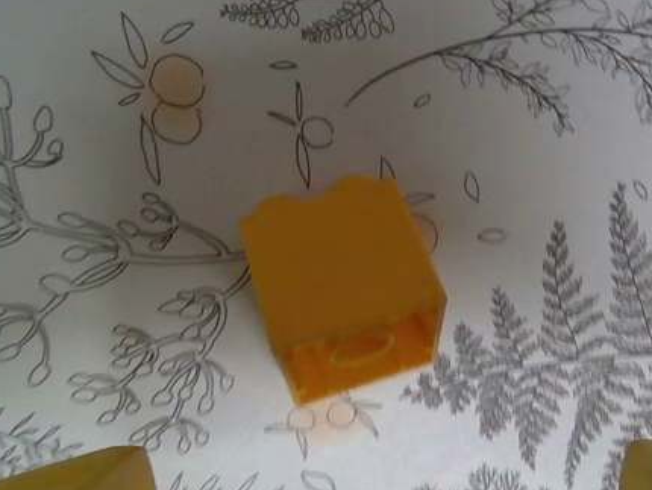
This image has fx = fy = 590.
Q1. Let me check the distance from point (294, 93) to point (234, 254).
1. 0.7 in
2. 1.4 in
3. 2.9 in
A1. 2.

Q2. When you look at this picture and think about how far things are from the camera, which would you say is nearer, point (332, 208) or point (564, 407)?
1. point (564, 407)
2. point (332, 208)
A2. 2.

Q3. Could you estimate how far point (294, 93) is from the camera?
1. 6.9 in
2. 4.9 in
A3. 2.

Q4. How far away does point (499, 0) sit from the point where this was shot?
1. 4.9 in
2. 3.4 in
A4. 1.

